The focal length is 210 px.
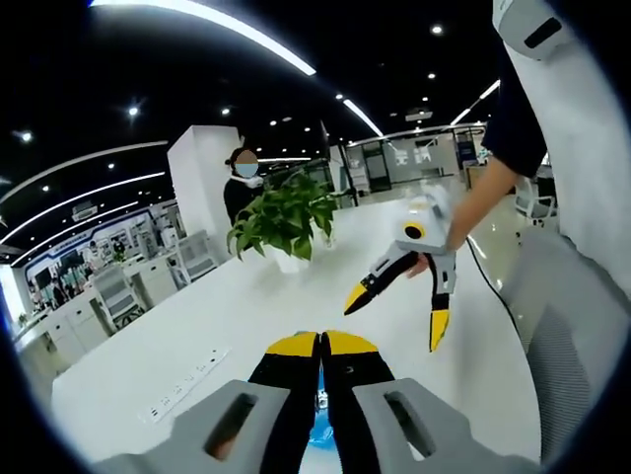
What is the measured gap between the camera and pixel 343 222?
4.421 feet

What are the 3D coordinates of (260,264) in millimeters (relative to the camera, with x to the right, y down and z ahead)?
(-278, 124, 948)

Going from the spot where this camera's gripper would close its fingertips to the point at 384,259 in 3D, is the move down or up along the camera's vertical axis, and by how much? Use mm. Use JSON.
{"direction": "up", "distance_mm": 26}

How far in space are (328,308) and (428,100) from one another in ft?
18.432

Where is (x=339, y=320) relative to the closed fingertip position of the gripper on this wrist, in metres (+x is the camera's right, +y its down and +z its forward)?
(0.040, 0.123, 0.315)

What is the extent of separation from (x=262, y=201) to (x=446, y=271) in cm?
61.9

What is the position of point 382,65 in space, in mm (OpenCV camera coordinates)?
(1054, -2910, 2516)

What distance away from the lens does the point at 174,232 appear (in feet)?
9.332

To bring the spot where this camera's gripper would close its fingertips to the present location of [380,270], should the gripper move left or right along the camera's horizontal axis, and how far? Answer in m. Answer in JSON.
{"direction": "right", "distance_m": 0.085}

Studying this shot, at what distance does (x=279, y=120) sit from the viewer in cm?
399.5

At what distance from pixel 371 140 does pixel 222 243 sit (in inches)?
176.35

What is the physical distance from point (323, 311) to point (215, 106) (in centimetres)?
359.9

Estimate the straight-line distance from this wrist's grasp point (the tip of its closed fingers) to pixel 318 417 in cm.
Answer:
20.9

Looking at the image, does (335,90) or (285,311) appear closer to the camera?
(285,311)

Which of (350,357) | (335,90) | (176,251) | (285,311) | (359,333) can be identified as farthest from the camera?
(335,90)

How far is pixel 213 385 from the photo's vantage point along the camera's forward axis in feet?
0.929

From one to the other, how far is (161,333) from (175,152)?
3700mm

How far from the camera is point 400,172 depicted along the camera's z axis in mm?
5285

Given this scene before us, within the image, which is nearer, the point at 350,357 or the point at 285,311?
the point at 350,357

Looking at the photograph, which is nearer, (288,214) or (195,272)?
(288,214)

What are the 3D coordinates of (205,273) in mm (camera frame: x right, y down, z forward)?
(-1426, 441, 2298)

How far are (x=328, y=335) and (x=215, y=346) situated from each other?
0.449 m

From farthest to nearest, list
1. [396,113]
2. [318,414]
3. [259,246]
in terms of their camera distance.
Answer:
[396,113]
[259,246]
[318,414]

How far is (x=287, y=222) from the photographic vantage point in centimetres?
63.3

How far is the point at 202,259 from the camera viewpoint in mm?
2335

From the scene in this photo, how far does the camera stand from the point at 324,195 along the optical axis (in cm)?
70.8

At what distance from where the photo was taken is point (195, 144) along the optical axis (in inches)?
103.97
